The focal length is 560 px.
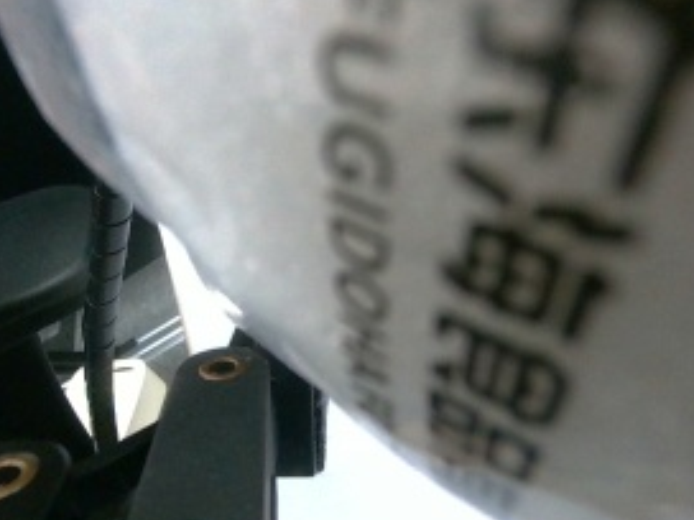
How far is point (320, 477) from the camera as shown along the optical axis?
22.6cm

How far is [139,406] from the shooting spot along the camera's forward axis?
3.564 feet

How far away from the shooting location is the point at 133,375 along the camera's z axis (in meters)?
1.148

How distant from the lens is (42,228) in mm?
258

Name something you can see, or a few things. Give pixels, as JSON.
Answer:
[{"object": "pouch", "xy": [585, 202]}]

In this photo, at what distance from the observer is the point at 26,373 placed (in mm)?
281

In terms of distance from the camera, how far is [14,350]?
0.885 feet

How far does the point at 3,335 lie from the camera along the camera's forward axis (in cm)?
23.2

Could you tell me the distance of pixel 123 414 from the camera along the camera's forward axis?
1.082m

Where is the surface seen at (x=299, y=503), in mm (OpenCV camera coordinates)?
(-19, 97, 222)
